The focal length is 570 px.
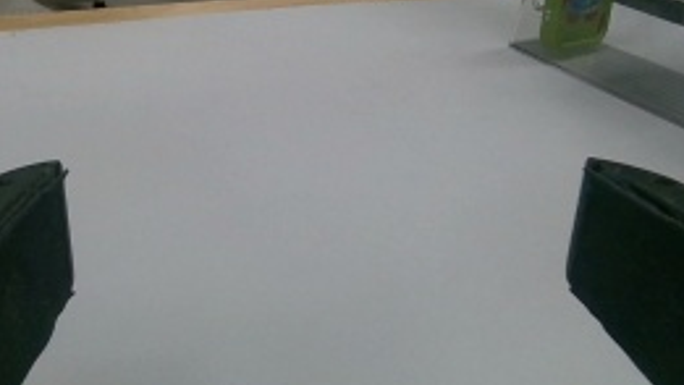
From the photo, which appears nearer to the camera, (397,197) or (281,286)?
(281,286)

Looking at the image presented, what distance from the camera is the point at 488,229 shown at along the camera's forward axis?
26.4 cm

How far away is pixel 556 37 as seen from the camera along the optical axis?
0.448 meters

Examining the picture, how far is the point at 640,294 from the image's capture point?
0.086m

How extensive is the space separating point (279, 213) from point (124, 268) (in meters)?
0.071

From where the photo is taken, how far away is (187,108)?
312 mm

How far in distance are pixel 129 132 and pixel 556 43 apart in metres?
0.329

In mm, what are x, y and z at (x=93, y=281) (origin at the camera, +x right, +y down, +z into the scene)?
(-89, 32, 195)

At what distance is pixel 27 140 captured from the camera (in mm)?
259

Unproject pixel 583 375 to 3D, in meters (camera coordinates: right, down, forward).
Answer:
(0.077, 0.060, 0.204)

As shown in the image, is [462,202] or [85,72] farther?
[85,72]

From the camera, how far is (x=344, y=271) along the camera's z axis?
0.735 feet

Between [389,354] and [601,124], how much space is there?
0.837 ft

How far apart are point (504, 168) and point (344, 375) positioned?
167 mm

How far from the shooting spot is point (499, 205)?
282 mm

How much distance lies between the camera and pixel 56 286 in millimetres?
86

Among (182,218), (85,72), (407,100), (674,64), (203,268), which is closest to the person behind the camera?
(203,268)

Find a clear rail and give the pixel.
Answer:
[669, 79]
